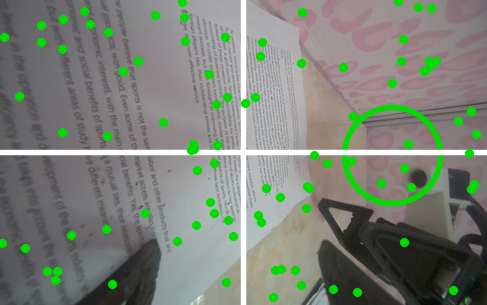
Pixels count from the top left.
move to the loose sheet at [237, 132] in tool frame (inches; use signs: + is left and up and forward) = [0.0, 1.3, 3.4]
